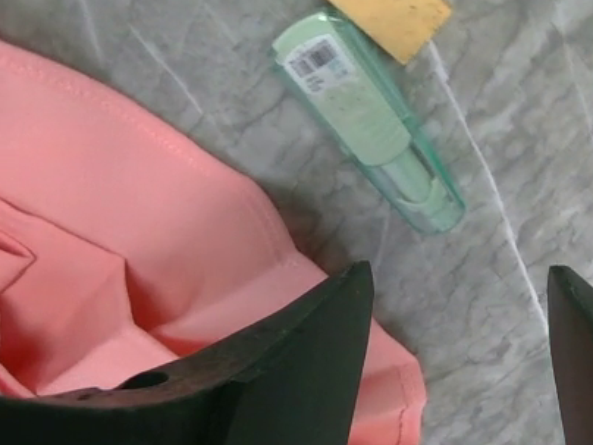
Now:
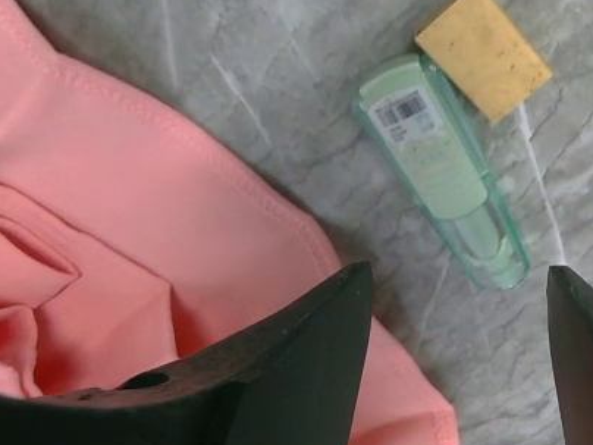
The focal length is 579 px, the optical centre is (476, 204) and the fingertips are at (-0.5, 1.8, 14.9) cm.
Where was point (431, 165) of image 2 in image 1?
[350, 111]
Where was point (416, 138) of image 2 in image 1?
[332, 86]
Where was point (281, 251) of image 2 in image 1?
[226, 217]
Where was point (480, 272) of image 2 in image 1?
[418, 216]
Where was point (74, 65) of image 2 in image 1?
out of view
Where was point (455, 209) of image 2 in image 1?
[382, 153]
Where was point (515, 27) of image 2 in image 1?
out of view
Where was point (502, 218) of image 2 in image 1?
[431, 160]
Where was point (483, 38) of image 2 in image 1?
out of view
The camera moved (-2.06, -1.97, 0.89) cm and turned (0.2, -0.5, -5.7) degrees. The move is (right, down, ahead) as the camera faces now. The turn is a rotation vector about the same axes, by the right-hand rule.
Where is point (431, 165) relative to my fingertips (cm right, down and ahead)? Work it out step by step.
Same point in image 1: (350, 111)
Lens distortion: small
With the camera's turn undone = (350, 111) rotated by (-0.2, 0.5, 5.7) degrees = (365, 101)
Shift in x = 365 - 431 = -66 px
Pixels from centre = 365 - 476 = -111 px
Depth = (focal length * move right - pixels from centre * move ahead) / shift = (579 * (-2.06) - (-111) * 0.89) / (-66) = (-1192.74 - (-98.79)) / (-66) = -1093.95 / (-66) = 16.6 cm
Right of the camera = (x - centre x) * depth / focal length = (431 - 476) * 16.6 / 579 = -1.3 cm
Down from the camera = (y - centre y) * depth / focal length = (165 - 204) * 16.6 / 579 = -1.1 cm
Offset = (right, down, depth) - fingertips = (-1.3, -1.1, 16.6) - (-0.5, 1.8, 14.9) = (-0.8, -2.9, 1.7) cm
Would the fingertips close on that exact spot? no
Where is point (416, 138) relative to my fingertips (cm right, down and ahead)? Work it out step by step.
Same point in image 1: (332, 86)
Lens distortion: small
With the camera's turn undone = (332, 86) rotated by (-0.2, 0.5, 5.7) degrees = (350, 75)
Shift in x = 350 - 416 = -66 px
Pixels from centre = 350 - 476 = -126 px
Depth = (focal length * move right - pixels from centre * move ahead) / shift = (579 * (-2.06) - (-126) * 0.89) / (-66) = (-1192.74 - (-112.14)) / (-66) = -1080.6 / (-66) = 16.4 cm
Right of the camera = (x - centre x) * depth / focal length = (416 - 476) * 16.4 / 579 = -1.7 cm
Down from the camera = (y - centre y) * depth / focal length = (138 - 204) * 16.4 / 579 = -1.9 cm
Offset = (right, down, depth) - fingertips = (-1.7, -1.9, 16.4) - (-0.5, 1.8, 14.9) = (-1.2, -3.7, 1.5) cm
Would the fingertips close on that exact spot? no
